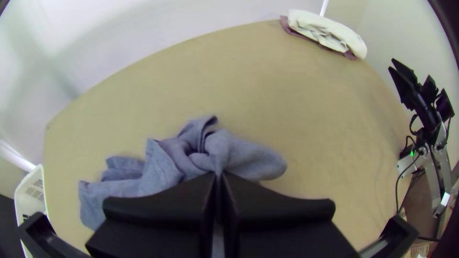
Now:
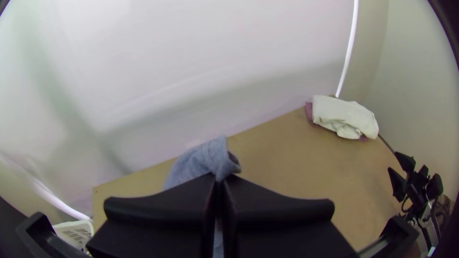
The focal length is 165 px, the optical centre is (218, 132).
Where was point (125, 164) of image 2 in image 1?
[78, 93]
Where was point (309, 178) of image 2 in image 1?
[290, 77]
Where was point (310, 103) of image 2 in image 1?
[285, 16]
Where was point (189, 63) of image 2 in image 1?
out of view
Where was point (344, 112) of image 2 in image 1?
[325, 22]
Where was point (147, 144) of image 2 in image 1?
[99, 62]
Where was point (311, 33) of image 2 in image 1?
out of view
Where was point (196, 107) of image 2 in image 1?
[153, 12]
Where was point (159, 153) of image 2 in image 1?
[114, 73]
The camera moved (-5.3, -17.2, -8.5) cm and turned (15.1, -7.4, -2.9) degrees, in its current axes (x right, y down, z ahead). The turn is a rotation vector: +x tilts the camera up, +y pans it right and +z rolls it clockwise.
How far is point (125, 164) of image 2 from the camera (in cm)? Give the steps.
In image 1: (78, 93)
Lens distortion: too large to triangulate
Depth ≈ 59.2 cm
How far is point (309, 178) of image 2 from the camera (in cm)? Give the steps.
In image 1: (290, 77)
Lens distortion: too large to triangulate
Depth ≈ 44.2 cm
